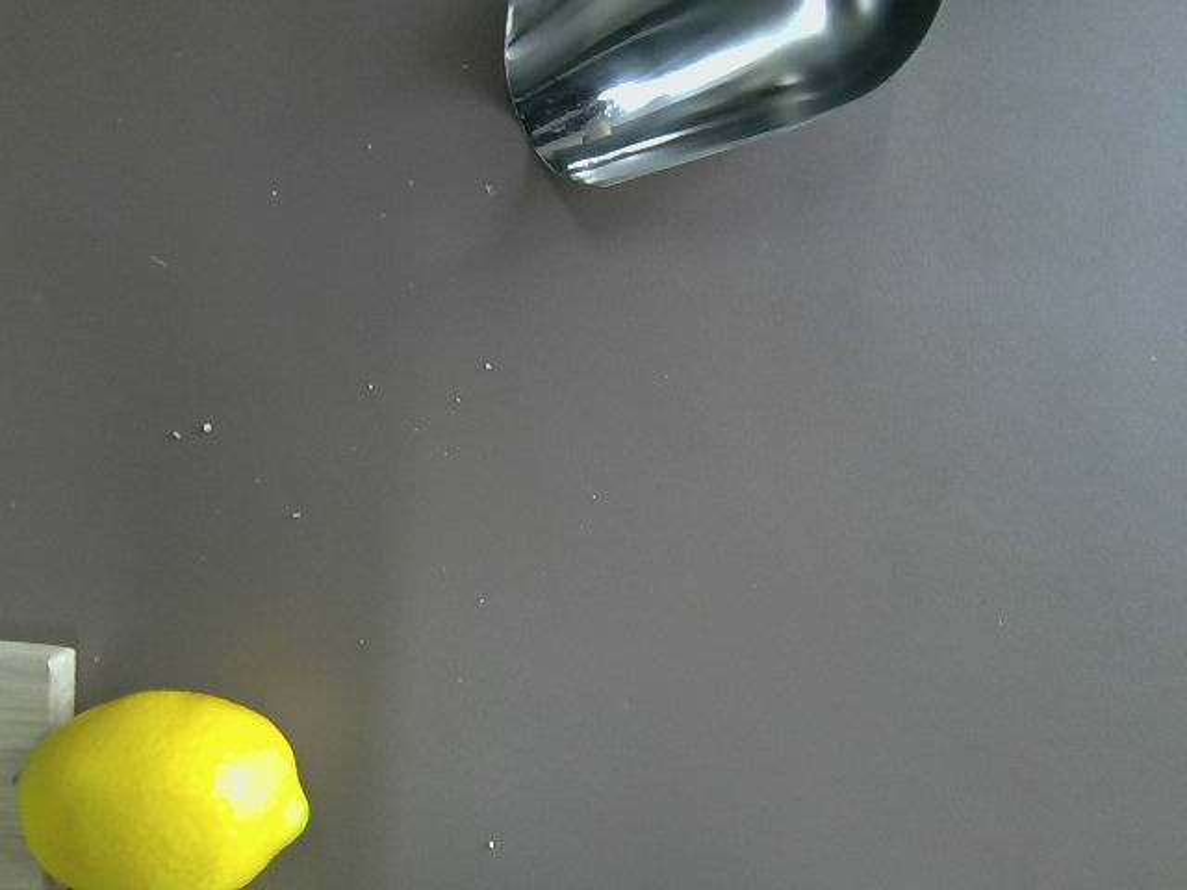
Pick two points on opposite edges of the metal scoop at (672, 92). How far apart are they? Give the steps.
Physical span ≈ 11.8 cm
Endpoints: (512, 92), (863, 92)
Apparent span = 863 - 512 = 351 px
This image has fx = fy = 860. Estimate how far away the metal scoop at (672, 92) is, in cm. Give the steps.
Depth = focal length × physical span / apparent span = 860 × 11.8 / 351 = 28.9 cm
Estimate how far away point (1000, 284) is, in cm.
32.5
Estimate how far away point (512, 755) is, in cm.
33.0
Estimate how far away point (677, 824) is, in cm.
33.6
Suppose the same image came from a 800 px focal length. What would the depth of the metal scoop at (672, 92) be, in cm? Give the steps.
Depth = focal length × physical span / apparent span = 800 × 11.8 / 351 = 26.9 cm
